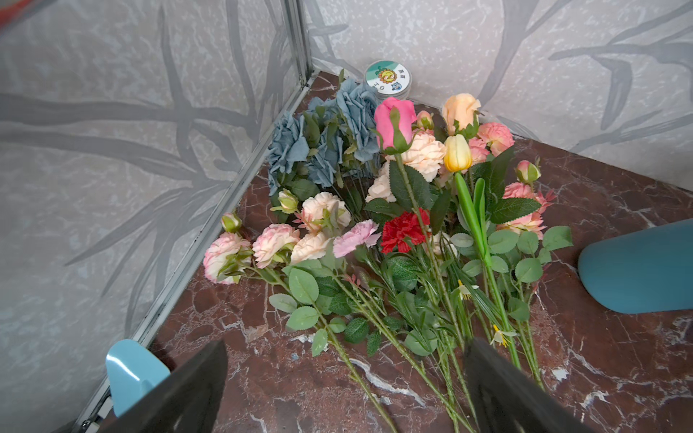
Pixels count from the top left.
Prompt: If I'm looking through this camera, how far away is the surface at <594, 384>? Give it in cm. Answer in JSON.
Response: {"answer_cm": 32.9}

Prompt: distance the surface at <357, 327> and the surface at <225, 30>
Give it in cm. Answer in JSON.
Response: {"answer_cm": 46.3}

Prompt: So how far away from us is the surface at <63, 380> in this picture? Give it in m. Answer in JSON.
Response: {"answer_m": 0.324}

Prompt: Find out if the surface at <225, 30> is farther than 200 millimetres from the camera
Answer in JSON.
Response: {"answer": true}

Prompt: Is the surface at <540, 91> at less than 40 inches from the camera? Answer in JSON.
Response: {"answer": true}

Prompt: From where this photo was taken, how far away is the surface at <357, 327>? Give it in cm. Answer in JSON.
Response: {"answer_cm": 35.0}

